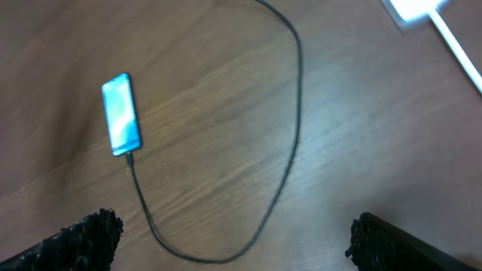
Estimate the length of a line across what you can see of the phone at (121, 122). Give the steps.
Actual span ≈ 15.5 cm
Opposite edges: (114, 78), (127, 152)
Apparent span = √((127 − 114)² + (152 − 78)²) = 75 px
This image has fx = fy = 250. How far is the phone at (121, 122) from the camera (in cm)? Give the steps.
Distance from the camera = focal length × actual span ÷ apparent span = 250 × 15.5 ÷ 75 = 51.7 cm
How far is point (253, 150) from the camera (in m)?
0.373
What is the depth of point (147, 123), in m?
0.462
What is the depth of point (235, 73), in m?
0.396
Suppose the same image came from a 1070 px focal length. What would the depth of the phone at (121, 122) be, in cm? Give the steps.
Distance from the camera = focal length × actual span ÷ apparent span = 1070 × 15.5 ÷ 75 = 221.1 cm
